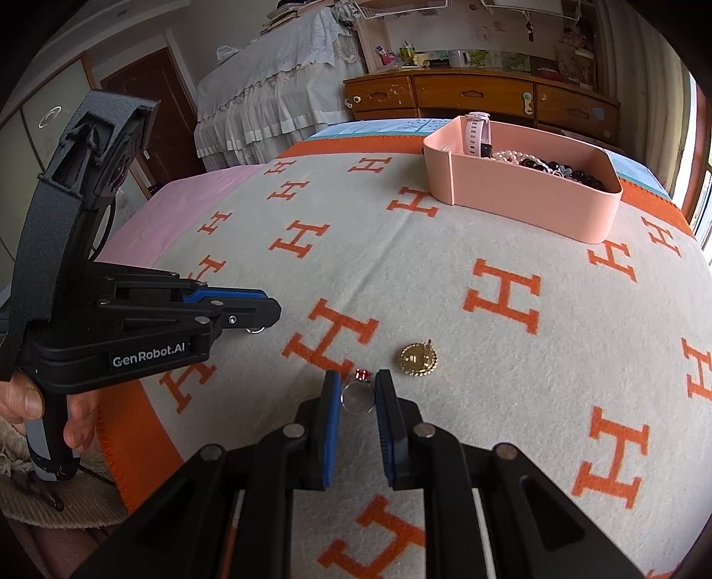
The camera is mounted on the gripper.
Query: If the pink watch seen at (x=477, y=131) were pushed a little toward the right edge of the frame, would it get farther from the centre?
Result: yes
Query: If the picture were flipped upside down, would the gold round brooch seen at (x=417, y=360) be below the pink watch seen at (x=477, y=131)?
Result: no
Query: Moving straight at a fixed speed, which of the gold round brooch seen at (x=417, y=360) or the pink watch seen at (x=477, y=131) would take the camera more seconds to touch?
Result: the pink watch
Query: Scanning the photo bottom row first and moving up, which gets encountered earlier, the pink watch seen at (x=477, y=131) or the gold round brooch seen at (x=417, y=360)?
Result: the gold round brooch
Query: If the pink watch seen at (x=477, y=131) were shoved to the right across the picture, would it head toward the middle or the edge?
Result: the edge
